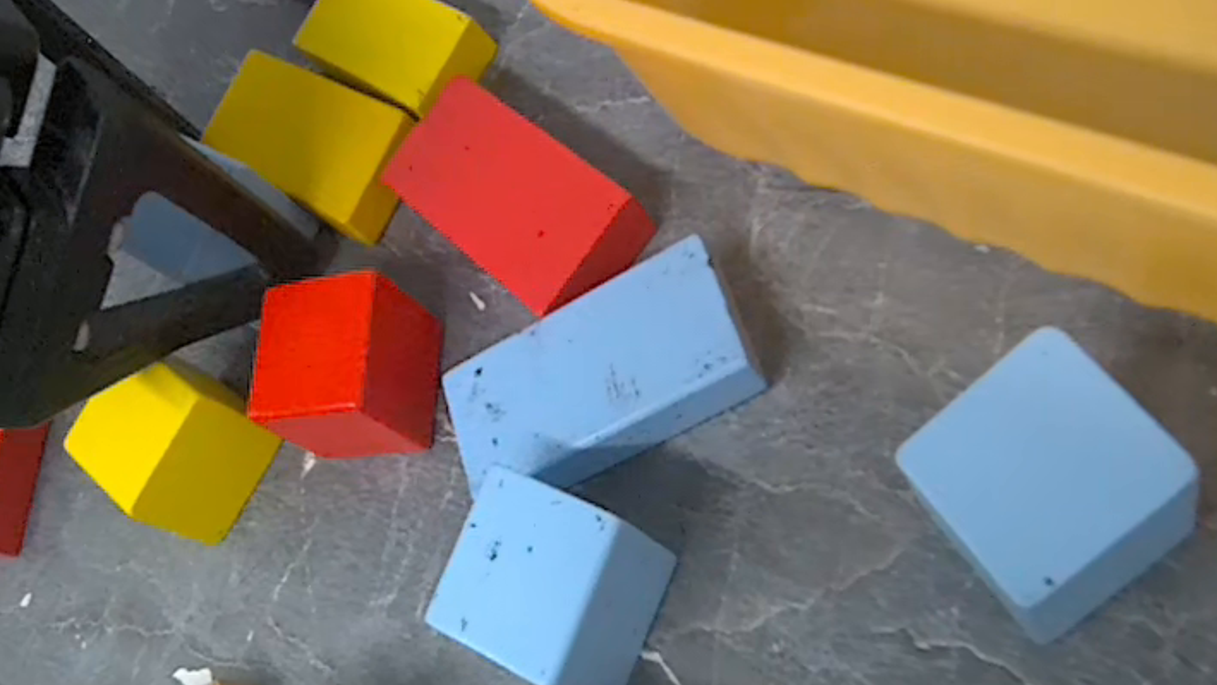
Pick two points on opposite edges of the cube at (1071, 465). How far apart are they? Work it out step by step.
True size ~ 3.1 cm
Edges: (965, 554), (1140, 408)
Size in pixels = sqrt((1140 - 965)**2 + (554 - 408)**2) = 228 px
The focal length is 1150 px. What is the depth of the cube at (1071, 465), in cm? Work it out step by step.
Depth = focal length * true size / size in pixels = 1150 * 3.1 / 228 = 15.6 cm
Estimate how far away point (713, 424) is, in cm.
22.4
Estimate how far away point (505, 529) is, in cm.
20.4
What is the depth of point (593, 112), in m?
0.259
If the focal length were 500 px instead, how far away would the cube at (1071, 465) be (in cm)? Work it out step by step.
Depth = focal length * true size / size in pixels = 500 * 3.1 / 228 = 6.8 cm
